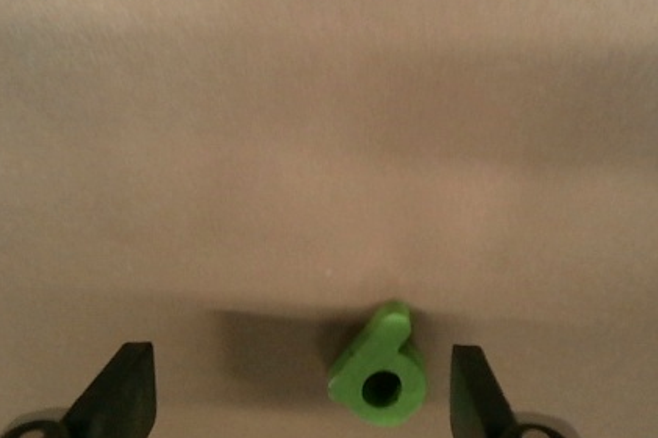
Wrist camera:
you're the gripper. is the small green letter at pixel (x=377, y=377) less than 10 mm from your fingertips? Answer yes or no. No.
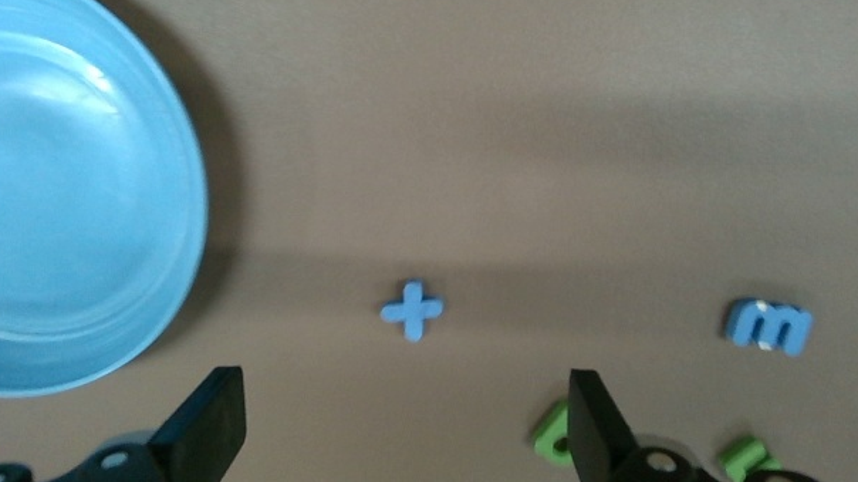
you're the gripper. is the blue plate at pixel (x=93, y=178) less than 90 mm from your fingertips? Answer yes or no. No.
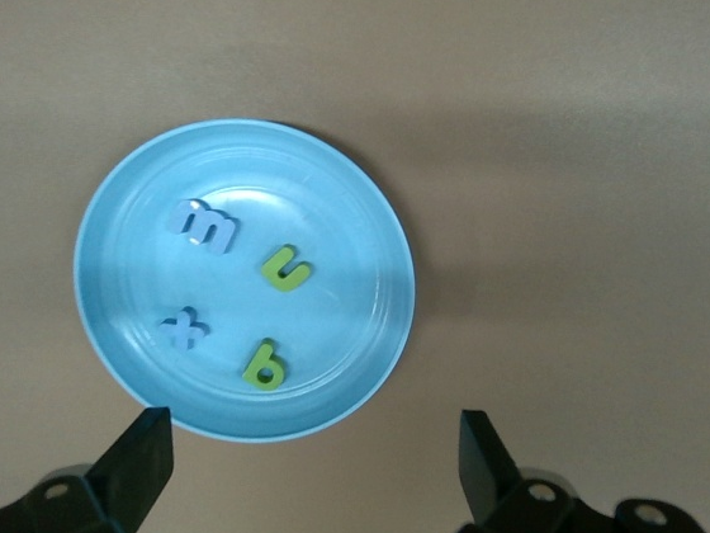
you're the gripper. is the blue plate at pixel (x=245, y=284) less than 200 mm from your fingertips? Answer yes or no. Yes.
